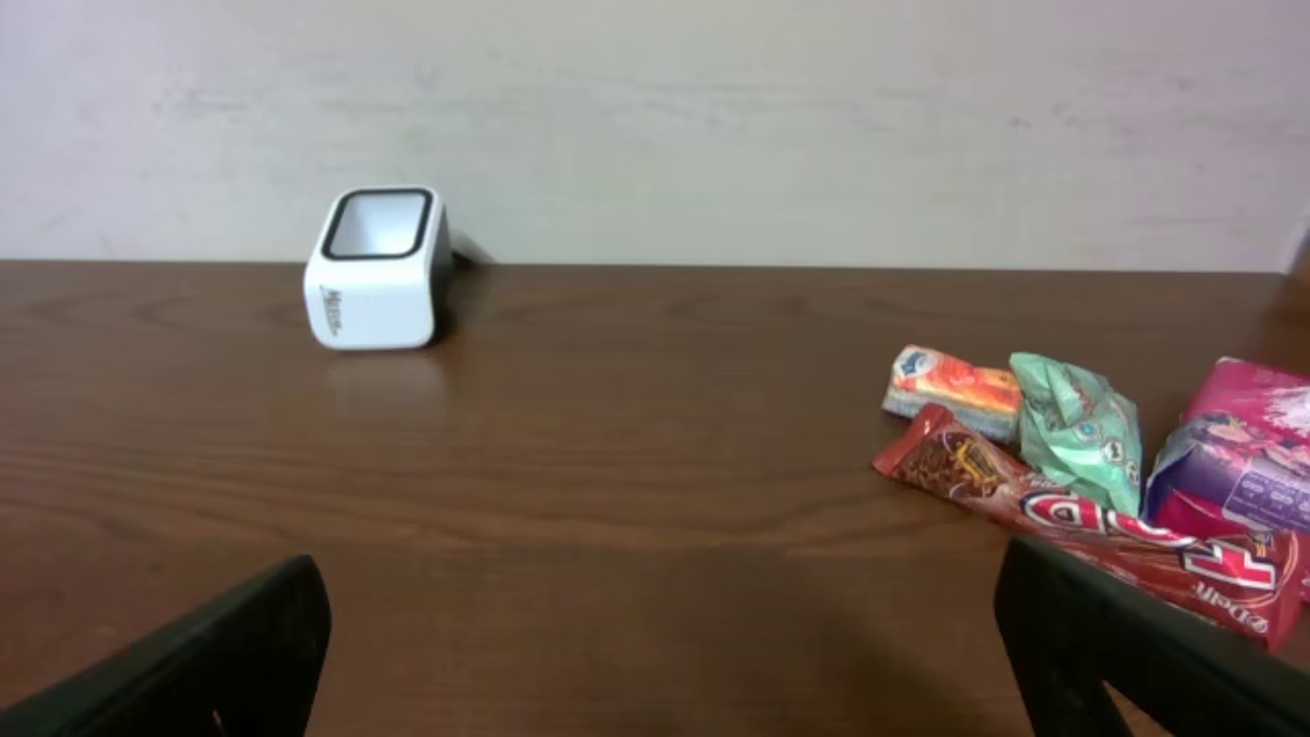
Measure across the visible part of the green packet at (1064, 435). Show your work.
Real size ≈ 6.1 cm
Opposite edges: (1022, 441), (1136, 426)
Size in pixels = √((1136 − 1022)² + (441 − 426)²) = 115 px
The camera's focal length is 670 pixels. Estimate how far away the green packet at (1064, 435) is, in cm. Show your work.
Depth = focal length × real size / size in pixels = 670 × 6.1 / 115 = 35.5 cm
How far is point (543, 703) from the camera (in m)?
0.256
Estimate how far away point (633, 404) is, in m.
0.428
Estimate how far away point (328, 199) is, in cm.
59.7
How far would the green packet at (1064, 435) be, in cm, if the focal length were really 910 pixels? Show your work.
Depth = focal length × real size / size in pixels = 910 × 6.1 / 115 = 48.3 cm
